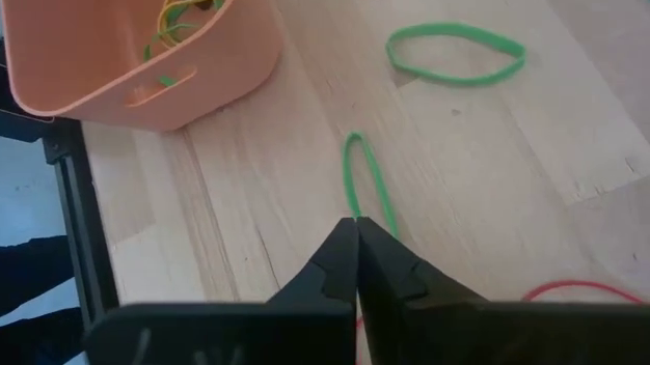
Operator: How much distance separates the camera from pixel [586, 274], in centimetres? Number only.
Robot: 16.1
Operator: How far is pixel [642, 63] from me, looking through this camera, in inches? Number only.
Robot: 6.6
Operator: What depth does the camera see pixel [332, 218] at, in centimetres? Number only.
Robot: 20.0
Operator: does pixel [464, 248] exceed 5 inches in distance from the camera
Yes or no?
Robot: yes
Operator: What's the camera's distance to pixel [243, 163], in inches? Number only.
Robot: 8.8
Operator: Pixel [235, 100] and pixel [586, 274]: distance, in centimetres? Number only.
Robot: 22.5
